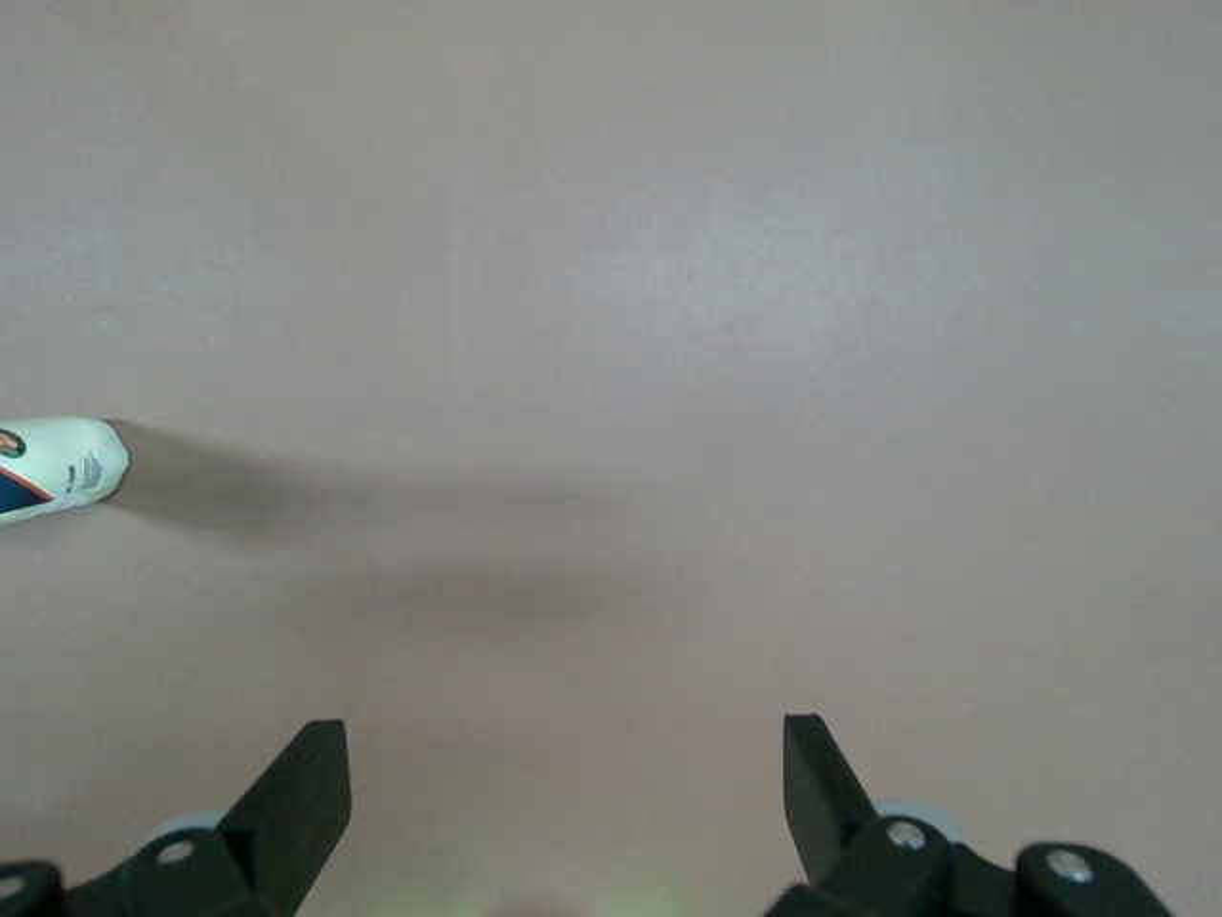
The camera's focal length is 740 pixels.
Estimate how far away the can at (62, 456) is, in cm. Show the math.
Physical size ~ 7.1 cm
Opposite edges: (60, 417), (66, 508)
Size in pixels = sqrt((66 - 60)**2 + (508 - 417)**2) = 91 px
Distance from the camera = focal length * physical size / size in pixels = 740 * 7.1 / 91 = 57.7 cm
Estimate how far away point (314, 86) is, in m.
0.578
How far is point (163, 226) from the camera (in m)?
0.592
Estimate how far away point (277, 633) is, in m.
0.632
